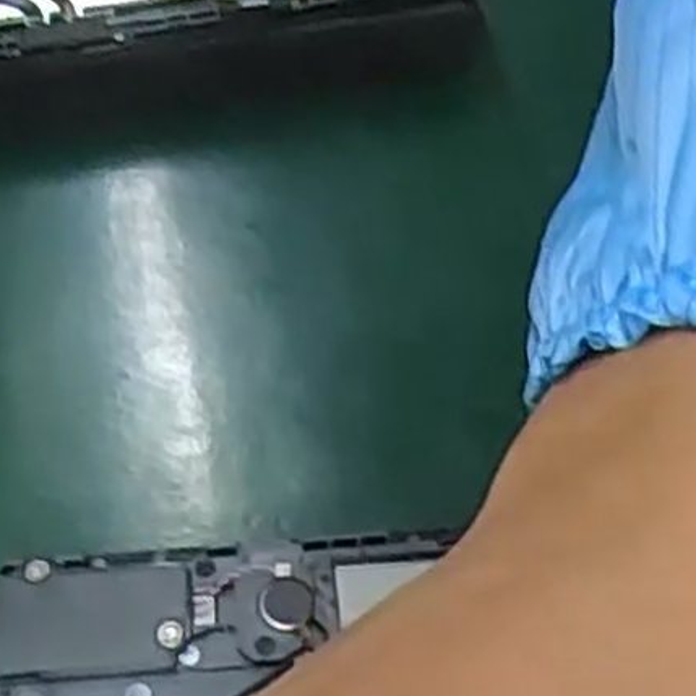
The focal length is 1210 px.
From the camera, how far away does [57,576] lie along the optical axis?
22.7 centimetres

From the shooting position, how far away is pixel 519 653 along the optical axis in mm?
156

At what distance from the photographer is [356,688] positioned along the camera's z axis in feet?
0.514

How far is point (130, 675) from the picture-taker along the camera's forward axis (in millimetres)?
218

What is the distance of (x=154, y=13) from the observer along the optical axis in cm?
31.8

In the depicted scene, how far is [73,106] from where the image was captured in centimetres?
32.3

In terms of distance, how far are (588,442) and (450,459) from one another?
92 mm

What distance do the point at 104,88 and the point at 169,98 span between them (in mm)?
18

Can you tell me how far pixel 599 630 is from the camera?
6.18 inches

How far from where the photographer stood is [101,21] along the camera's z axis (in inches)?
12.50

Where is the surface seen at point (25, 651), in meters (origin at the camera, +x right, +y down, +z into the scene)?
(-0.059, 0.056, 0.219)

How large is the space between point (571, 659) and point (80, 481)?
24.1cm

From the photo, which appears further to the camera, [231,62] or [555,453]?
[231,62]

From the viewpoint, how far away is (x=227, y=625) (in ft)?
0.733

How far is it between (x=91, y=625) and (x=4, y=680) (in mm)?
18

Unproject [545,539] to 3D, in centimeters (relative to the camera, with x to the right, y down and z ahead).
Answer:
(2.8, 2.7, 17.3)

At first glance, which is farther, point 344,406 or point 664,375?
point 344,406

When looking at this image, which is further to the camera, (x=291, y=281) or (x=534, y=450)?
(x=291, y=281)

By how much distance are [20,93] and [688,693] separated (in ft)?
0.786

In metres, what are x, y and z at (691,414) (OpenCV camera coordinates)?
(0.050, 0.010, 0.184)

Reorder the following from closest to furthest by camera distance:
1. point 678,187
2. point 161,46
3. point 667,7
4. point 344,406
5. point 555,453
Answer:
1. point 555,453
2. point 678,187
3. point 667,7
4. point 344,406
5. point 161,46

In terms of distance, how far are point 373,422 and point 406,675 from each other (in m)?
0.130

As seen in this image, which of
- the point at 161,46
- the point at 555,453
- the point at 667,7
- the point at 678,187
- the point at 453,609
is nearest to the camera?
the point at 453,609
